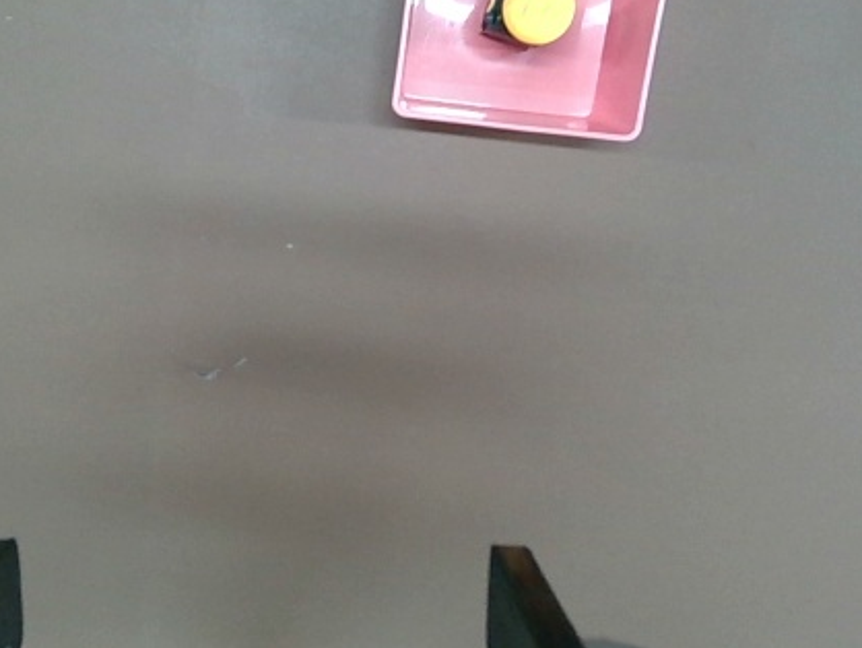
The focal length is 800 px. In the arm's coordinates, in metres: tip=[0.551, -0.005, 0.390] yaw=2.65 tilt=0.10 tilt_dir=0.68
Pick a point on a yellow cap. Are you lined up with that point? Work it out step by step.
Yellow cap: pixel (537, 5)
Going straight down, the gripper lands at: (314, 244)
Offset right in the picture ~ 0.124 m
Offset up in the picture ~ 0.145 m
Picture right, in the arm's axes = (cos(yaw), sin(yaw)) = (cos(2.65), sin(2.65)) = (-0.882, 0.472)
Picture up, in the arm's axes = (-sin(yaw), cos(yaw)) = (-0.472, -0.882)
Move = offset right * picture right + offset up * picture up = 0.124 * (-0.882, 0.472) + 0.145 * (-0.472, -0.882) = (-0.178, -0.069) m
Goal = tip + move = (0.551, -0.005) + (-0.178, -0.069) = (0.373, -0.074) m
Length of the move = sqrt((-0.178)**2 + (-0.069)**2) = 0.191 m
Lined up (within 0.02 m)? 0.191 >= 0.02, so no
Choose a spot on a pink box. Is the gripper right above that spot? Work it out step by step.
Pink box: pixel (582, 87)
Going straight down, the gripper lands at: (314, 244)
Offset right in the picture ~ 0.176 m
Offset up in the picture ~ 0.102 m
Picture right, in the arm's axes = (cos(yaw), sin(yaw)) = (cos(2.65), sin(2.65)) = (-0.882, 0.472)
Picture up, in the arm's axes = (-sin(yaw), cos(yaw)) = (-0.472, -0.882)
Move = offset right * picture right + offset up * picture up = 0.176 * (-0.882, 0.472) + 0.102 * (-0.472, -0.882) = (-0.203, -0.007) m
Goal = tip + move = (0.551, -0.005) + (-0.203, -0.007) = (0.348, -0.012) m
Length of the move = sqrt((-0.203)**2 + (-0.007)**2) = 0.203 m
Lined up (within 0.02 m)? 0.203 >= 0.02, so no
